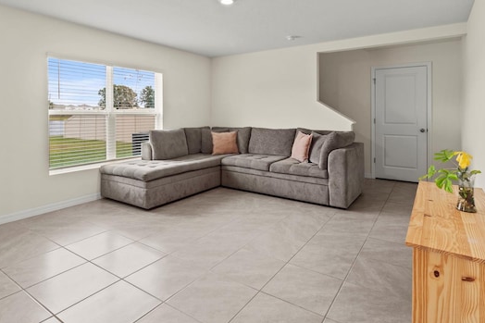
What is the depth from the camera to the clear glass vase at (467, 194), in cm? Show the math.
Opposite edges: (465, 172), (466, 212)
Actual size across the line of sight ≈ 22.2 cm
Apparent size = √((466 − 465)² + (212 − 172)²) = 40 px
Focal length ≈ 310 px
Depth = focal length × actual size / apparent size = 310 × 22.2 / 40 = 172.1 cm
